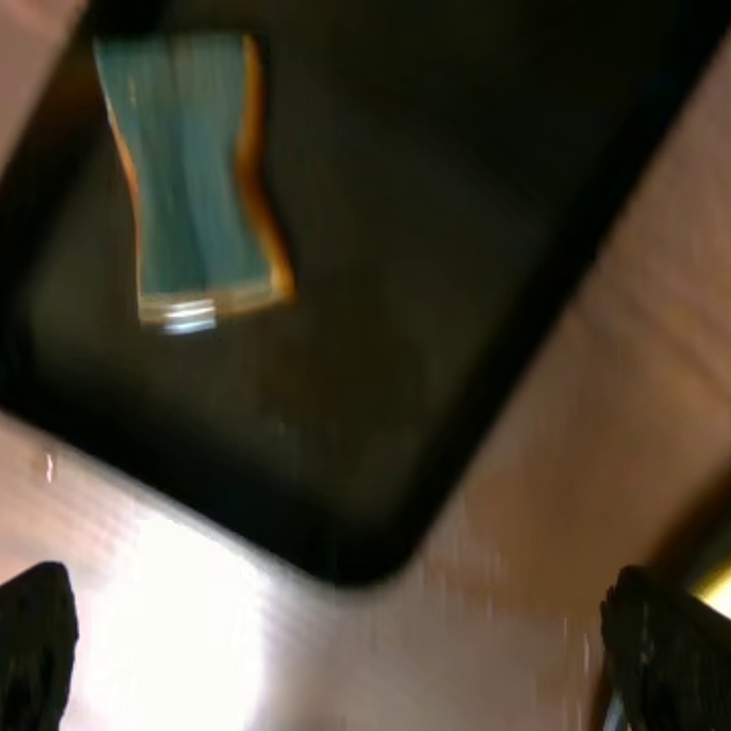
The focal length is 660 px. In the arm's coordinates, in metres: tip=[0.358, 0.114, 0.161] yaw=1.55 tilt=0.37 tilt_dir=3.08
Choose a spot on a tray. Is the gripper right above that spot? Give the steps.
Tray: at (468, 112)
Spot straight below the gripper: (332, 415)
Offset right in the image ≈ 0.051 m
Offset up in the image ≈ 0.118 m
Image right, in the arm's axes = (cos(yaw), sin(yaw)) = (cos(1.55), sin(1.55)) = (0.021, 1.000)
Image up, in the arm's axes = (-sin(yaw), cos(yaw)) = (-1.000, 0.021)
Move = offset right × image right + offset up × image up = 0.051 × (0.021, 1.000) + 0.118 × (-1.000, 0.021) = (-0.117, 0.053) m
New position = tip + move = (0.358, 0.114) + (-0.117, 0.053) = (0.241, 0.167) m
Distance to move = √((-0.117)² + 0.053²) = 0.128 m
Lined up (within 0.02 m)? 0.128 ≥ 0.02, so no
